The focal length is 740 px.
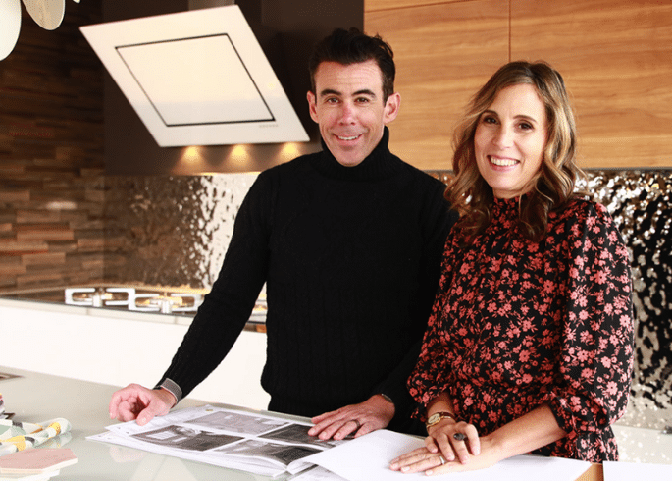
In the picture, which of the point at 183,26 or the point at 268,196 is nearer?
the point at 268,196

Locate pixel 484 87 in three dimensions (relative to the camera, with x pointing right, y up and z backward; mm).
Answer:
(254, 261, -1261)

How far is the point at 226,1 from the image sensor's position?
3.02 meters

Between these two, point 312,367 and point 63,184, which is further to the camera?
point 63,184

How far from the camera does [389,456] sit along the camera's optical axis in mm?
1063

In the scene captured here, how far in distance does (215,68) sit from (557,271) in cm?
222

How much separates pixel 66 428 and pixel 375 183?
792 mm

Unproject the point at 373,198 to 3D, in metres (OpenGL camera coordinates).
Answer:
(0.08, 0.09, -1.59)

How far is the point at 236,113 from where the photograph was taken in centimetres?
315

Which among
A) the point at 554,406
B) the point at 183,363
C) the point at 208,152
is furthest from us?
the point at 208,152

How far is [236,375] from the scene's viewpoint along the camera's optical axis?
2.76 meters

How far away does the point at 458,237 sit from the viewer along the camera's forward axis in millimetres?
1318

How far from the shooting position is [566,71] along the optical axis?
241cm

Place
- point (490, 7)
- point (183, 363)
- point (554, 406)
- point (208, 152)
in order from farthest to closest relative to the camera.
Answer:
point (208, 152)
point (490, 7)
point (183, 363)
point (554, 406)

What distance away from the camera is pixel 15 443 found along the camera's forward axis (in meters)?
1.11

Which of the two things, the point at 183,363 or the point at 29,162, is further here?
the point at 29,162

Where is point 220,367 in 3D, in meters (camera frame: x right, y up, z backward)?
(-0.44, -0.48, -2.79)

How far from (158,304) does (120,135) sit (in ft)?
3.29

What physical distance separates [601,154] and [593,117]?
124 millimetres

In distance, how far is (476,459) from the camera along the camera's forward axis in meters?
1.02

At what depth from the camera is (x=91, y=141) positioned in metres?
3.89

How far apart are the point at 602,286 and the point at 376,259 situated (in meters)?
0.57

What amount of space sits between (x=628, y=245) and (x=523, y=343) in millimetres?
1645
